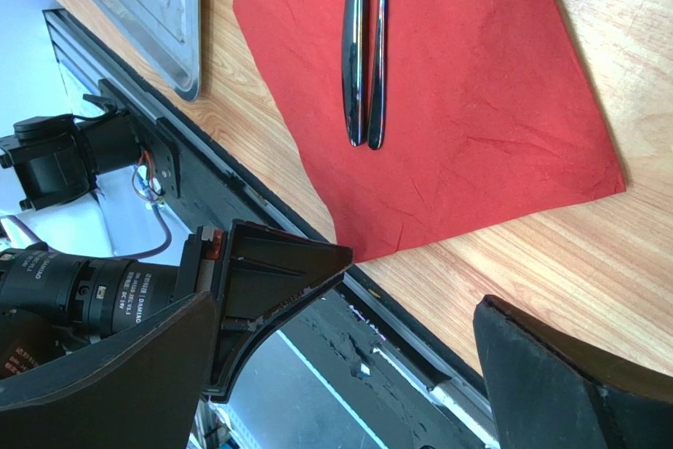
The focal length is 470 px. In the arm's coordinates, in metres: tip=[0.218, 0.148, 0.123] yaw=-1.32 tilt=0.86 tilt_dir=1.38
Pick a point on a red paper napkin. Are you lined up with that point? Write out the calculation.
Red paper napkin: pixel (497, 153)
Spot straight below the gripper: (524, 196)
Offset right in the picture: about -0.017 m
Offset up in the picture: about 0.016 m
Picture right, in the arm's axes = (cos(yaw), sin(yaw)) = (cos(-1.32), sin(-1.32)) = (0.248, -0.969)
Picture up, in the arm's axes = (-sin(yaw), cos(yaw)) = (0.969, 0.248)
Move = offset right * picture right + offset up * picture up = -0.017 * (0.248, -0.969) + 0.016 * (0.969, 0.248) = (0.011, 0.020) m
Target = tip + move = (0.218, 0.148) + (0.011, 0.020) = (0.229, 0.168) m
Length of the move = sqrt(0.011^2 + 0.020^2) = 0.023 m
Lined up (within 0.02 m)? 0.023 >= 0.02, so no
